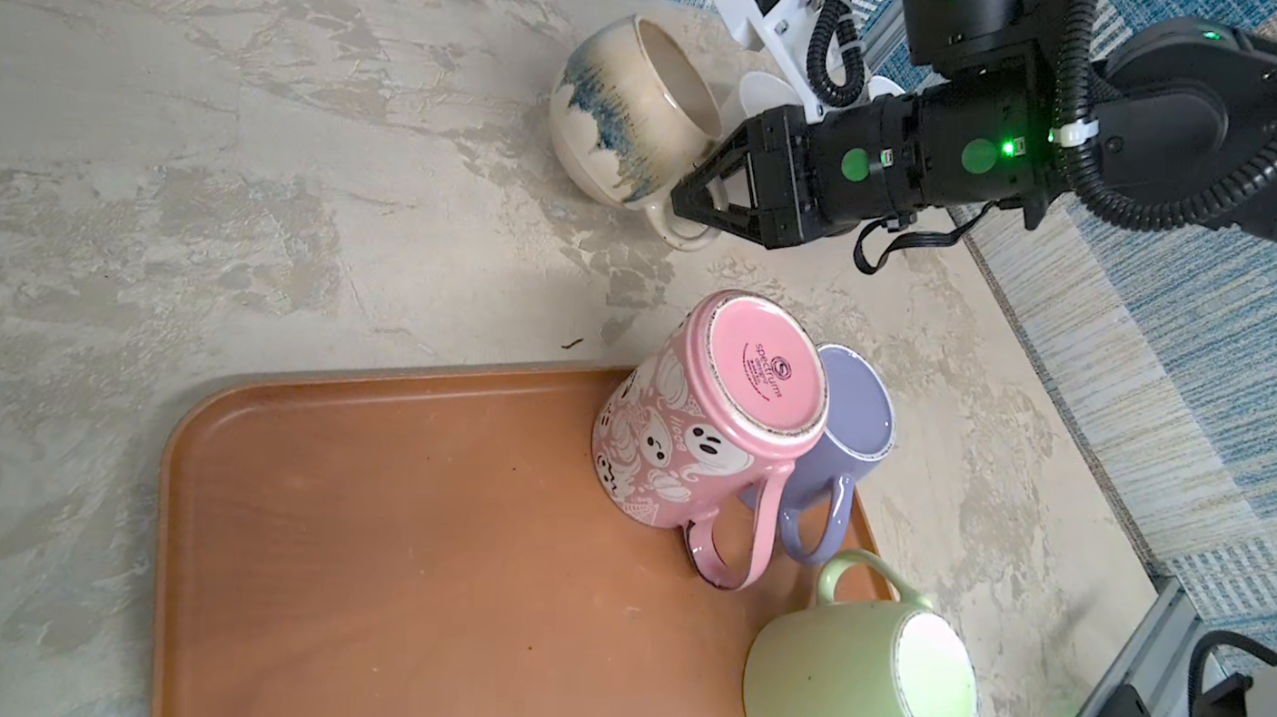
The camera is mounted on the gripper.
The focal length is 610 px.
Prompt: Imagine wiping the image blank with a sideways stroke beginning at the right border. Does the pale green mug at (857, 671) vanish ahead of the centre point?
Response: yes

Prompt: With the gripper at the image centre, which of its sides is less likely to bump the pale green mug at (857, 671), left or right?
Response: left

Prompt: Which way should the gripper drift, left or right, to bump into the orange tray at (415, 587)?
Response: left

